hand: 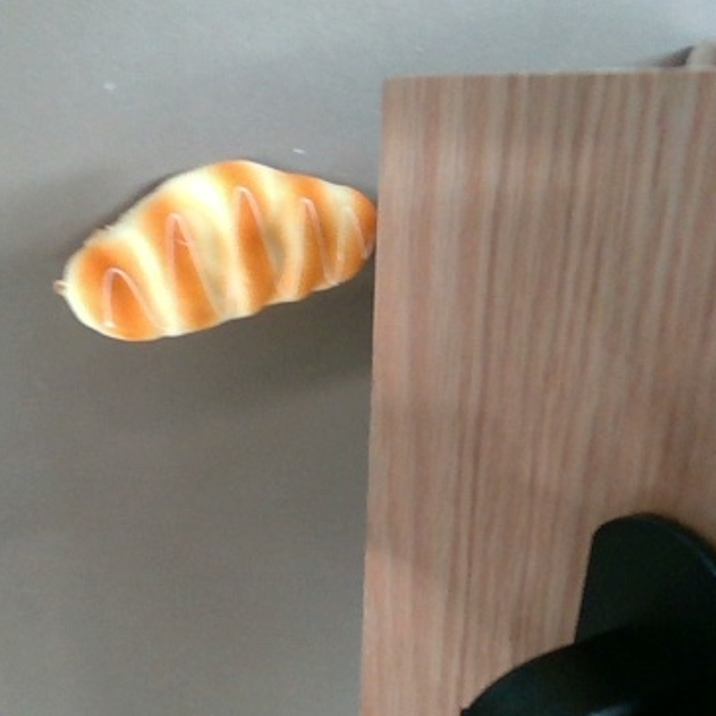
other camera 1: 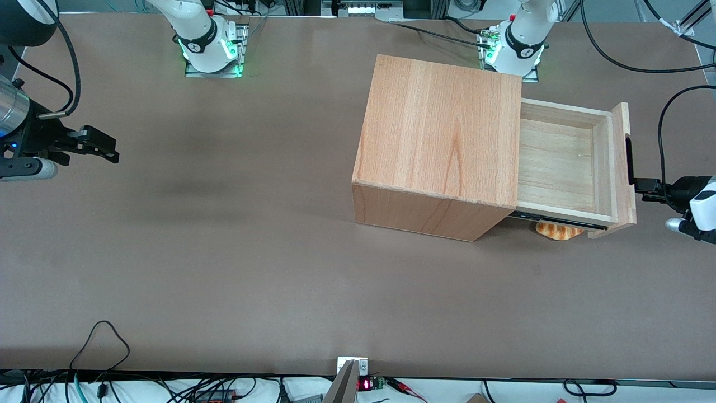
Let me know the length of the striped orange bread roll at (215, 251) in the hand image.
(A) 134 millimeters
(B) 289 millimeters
A
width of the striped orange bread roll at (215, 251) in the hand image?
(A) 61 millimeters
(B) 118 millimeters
A
